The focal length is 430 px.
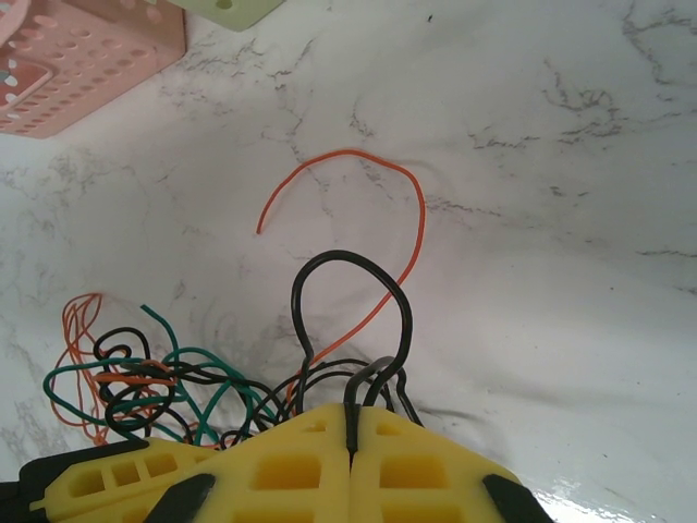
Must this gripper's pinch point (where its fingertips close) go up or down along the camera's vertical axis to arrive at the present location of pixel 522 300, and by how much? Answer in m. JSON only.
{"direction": "up", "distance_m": 0.023}

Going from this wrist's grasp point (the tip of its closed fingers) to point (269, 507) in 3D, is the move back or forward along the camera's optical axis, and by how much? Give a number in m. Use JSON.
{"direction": "back", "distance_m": 0.034}

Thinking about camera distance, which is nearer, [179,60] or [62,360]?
[179,60]

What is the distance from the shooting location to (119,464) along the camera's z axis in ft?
0.50

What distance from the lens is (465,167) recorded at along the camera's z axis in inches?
6.30

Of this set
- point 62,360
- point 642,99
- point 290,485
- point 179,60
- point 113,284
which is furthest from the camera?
point 62,360

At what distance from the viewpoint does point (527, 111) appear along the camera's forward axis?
0.483 ft

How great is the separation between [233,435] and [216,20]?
0.21m

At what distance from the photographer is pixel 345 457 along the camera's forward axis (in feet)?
0.23

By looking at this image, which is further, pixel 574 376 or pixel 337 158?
pixel 337 158

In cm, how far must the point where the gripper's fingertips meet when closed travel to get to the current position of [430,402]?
8.5

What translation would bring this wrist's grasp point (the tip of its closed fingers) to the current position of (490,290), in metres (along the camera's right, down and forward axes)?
(0.051, -0.026, 0.063)

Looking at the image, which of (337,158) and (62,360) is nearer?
(337,158)

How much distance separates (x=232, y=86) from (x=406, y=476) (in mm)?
217

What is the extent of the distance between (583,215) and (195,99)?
8.38 inches

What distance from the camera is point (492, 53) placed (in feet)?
0.50

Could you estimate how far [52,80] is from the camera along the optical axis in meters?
0.25

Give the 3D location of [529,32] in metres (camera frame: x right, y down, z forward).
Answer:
(0.062, -0.080, 0.146)

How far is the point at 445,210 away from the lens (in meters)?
0.17

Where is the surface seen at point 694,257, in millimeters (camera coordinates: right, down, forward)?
(100, -2, 123)

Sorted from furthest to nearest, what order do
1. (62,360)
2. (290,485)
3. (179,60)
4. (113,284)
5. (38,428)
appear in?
(38,428) → (62,360) → (113,284) → (179,60) → (290,485)

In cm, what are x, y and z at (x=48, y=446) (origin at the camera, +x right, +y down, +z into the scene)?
(-26.1, 15.8, 37.1)

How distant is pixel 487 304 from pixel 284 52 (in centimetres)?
15.3

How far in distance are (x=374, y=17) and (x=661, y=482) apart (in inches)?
7.72

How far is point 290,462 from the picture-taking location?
72 millimetres

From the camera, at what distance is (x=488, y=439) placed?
0.516 feet
